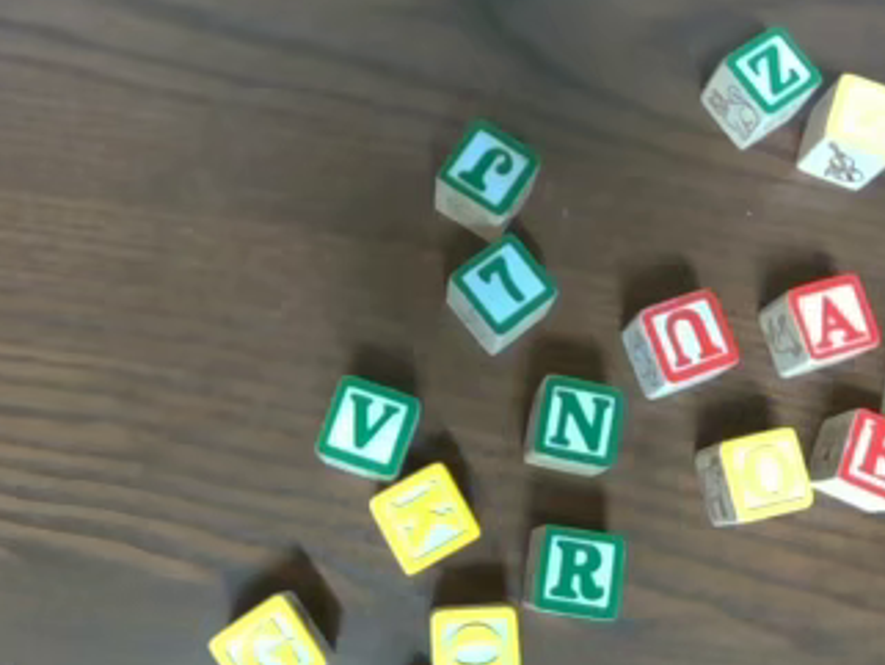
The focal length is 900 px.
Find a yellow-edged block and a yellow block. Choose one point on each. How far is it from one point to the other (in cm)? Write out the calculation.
Yellow-edged block: pixel (472, 627), depth ≈ 31.0 cm
Yellow block: pixel (423, 517), depth ≈ 31.5 cm
Offset in the image plane ≈ 4.1 cm
Depth offset = 31.5 - 31.0 = 0.5 cm
Straight-line distance = √(offset in the image plane² + depth offset²) = √(4.1² + 0.5²) = 4.1 cm
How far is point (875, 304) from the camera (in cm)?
37.1
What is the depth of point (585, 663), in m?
0.34
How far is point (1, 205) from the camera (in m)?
0.36
